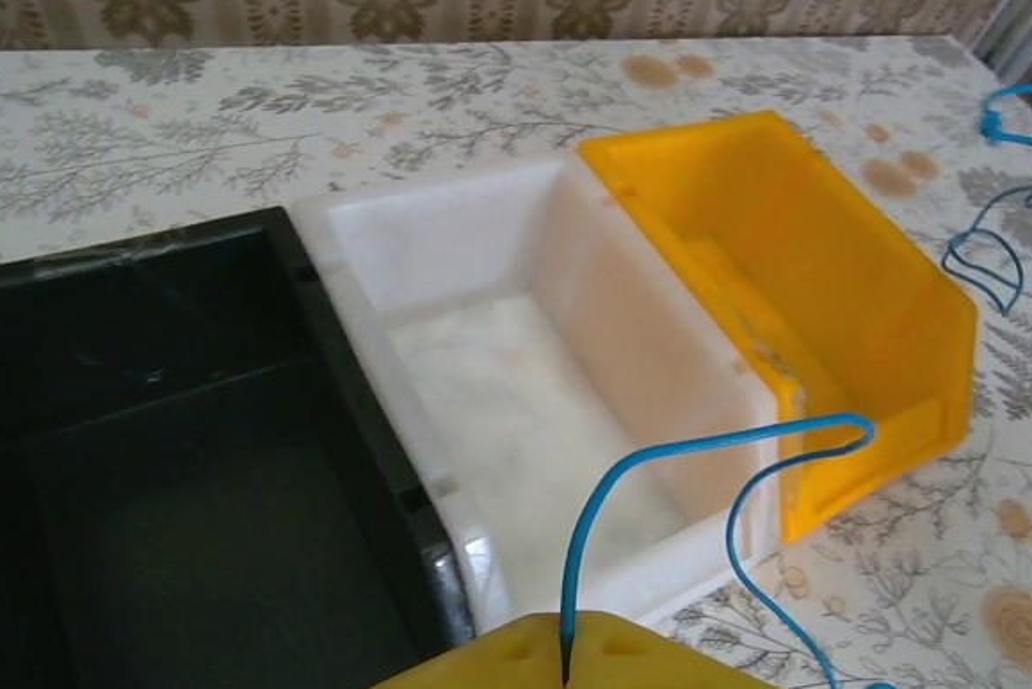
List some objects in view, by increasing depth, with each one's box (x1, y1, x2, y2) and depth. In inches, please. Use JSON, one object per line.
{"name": "white plastic bin", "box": [292, 157, 778, 632], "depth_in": 13.0}
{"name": "yellow plastic bin", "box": [580, 112, 977, 541], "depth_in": 13.5}

